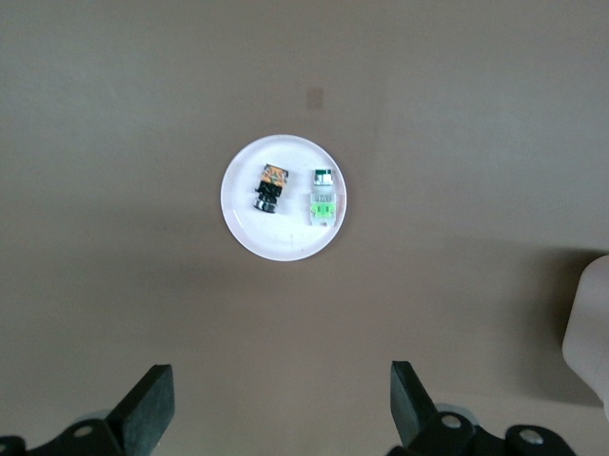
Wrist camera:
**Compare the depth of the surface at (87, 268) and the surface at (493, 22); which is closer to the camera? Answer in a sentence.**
That would be the surface at (493, 22).

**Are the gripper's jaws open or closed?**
The gripper's jaws are open.

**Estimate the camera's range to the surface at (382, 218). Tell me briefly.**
About 55.6 cm.

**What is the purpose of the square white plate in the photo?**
The white plate is round rather than square, and it is supporting two small objects.

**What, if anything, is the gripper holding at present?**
The gripper is not holding anything.

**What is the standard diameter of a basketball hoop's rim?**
18 inches (about 46 cm)

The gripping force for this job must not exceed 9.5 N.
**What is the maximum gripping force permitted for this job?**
The maximum permitted gripping force is 9.5 N.

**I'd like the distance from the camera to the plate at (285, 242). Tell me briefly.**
56.7 cm.

